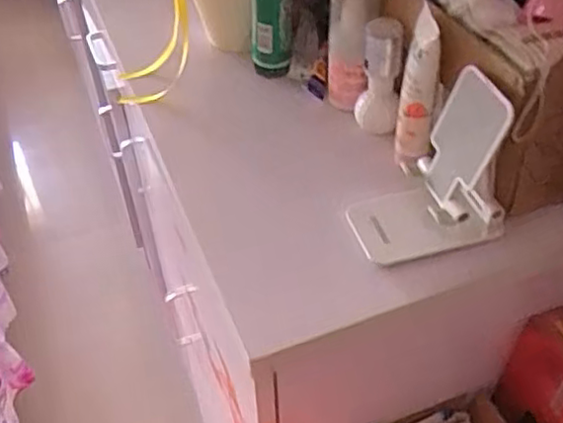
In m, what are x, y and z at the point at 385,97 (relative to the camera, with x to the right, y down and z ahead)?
(0.092, -0.101, 0.578)

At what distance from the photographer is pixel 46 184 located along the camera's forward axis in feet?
6.645

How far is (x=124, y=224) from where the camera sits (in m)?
1.810

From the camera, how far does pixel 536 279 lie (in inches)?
20.94

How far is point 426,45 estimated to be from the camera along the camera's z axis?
18.77 inches

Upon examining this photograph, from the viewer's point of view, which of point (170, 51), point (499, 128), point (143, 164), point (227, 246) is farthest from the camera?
point (143, 164)

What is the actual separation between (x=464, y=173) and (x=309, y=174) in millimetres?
287

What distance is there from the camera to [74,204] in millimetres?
1941

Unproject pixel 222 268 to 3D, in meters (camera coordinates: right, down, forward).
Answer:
(-0.077, 0.074, 0.855)

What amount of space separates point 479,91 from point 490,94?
0.052 ft

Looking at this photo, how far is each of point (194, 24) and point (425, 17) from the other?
33.8 centimetres

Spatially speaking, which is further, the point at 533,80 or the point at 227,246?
the point at 227,246

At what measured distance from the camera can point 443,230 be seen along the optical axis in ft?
1.600

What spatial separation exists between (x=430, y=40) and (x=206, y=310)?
422 millimetres

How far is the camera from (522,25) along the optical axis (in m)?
0.456

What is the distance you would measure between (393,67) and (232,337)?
1.225 feet

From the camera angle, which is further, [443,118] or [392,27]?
[392,27]

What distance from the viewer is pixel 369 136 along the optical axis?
1.973ft

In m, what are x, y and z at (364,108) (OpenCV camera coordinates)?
(0.077, -0.095, 0.602)

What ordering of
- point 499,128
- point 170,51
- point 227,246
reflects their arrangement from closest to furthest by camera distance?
point 499,128 → point 170,51 → point 227,246

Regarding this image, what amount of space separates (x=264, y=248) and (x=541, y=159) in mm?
412

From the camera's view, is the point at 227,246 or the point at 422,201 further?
the point at 227,246

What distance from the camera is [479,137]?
17.31 inches
